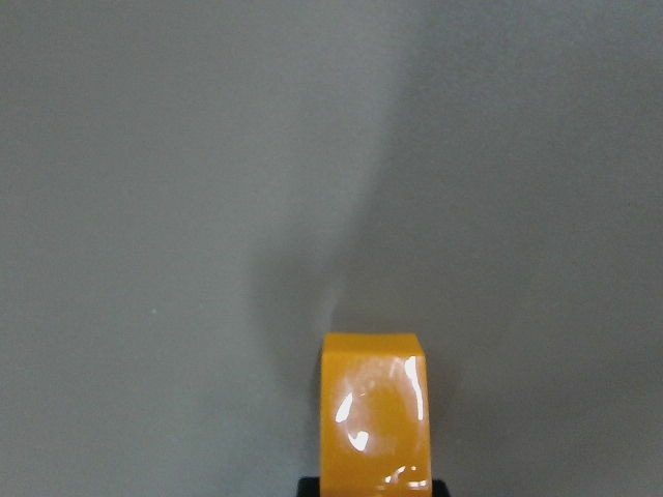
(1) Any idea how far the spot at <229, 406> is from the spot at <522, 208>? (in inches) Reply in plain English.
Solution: Straight-line distance, the spot at <229, 406> to the spot at <522, 208>: 5.2 inches.
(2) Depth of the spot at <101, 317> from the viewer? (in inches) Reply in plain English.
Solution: The camera sees the spot at <101, 317> at a depth of 7.6 inches.
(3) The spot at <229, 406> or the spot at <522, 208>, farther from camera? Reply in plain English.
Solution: Checking the spot at <229, 406> against the spot at <522, 208>, the farther from the camera turns out to be the spot at <229, 406>.
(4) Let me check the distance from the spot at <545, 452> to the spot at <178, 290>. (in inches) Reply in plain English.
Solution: Straight-line distance, the spot at <545, 452> to the spot at <178, 290>: 5.8 inches.
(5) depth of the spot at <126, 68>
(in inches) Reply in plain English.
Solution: Looking through the camera, the spot at <126, 68> is about 7.0 inches away.
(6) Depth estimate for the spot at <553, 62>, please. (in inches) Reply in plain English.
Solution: The distance between the camera and the spot at <553, 62> comes out to 6.0 inches.
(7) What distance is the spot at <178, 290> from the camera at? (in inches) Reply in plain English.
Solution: From the lens, the spot at <178, 290> is about 7.3 inches away.
